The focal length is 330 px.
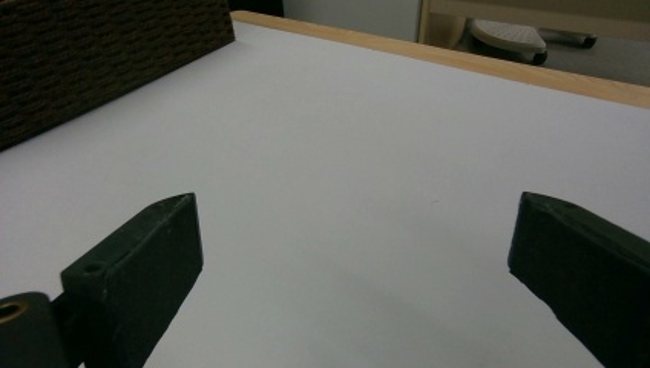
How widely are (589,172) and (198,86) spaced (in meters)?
0.425

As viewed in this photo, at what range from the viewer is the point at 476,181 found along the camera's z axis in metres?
0.268

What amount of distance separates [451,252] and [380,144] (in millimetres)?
126

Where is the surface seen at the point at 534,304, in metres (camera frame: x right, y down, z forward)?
(0.122, 0.070, 0.193)

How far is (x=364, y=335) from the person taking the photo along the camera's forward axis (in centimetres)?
18.8

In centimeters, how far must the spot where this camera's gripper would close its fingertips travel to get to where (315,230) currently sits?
13.7

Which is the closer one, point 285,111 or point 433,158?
point 433,158

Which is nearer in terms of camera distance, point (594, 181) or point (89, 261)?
point (89, 261)

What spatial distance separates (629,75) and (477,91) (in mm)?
1607

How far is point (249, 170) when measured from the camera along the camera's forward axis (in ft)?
0.982

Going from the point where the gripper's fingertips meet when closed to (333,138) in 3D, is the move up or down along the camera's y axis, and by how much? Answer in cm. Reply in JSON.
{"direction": "up", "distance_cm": 5.0}

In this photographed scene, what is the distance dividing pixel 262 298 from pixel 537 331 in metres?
0.158

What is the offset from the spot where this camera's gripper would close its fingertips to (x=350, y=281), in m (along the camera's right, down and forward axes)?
(0.008, 0.056, 0.101)

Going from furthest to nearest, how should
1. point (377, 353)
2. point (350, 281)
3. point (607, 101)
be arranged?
point (607, 101) > point (350, 281) > point (377, 353)

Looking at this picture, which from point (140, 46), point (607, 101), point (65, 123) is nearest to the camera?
point (607, 101)

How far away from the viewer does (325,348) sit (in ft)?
0.604

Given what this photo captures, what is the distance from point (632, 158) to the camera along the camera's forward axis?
0.273 metres

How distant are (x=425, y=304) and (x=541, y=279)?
123mm

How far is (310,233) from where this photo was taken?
0.244 meters

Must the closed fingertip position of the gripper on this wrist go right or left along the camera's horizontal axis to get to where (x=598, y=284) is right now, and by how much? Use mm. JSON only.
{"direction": "right", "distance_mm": 50}

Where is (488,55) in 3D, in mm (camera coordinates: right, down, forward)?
(832, -649, 1684)

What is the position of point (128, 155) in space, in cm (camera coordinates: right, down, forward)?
(-19.7, -2.8, 33.2)

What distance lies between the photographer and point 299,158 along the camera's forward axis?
0.307 m

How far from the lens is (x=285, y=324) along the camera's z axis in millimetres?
196

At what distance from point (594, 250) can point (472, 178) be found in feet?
0.693

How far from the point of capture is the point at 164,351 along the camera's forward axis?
0.190m

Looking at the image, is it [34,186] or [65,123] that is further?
[65,123]
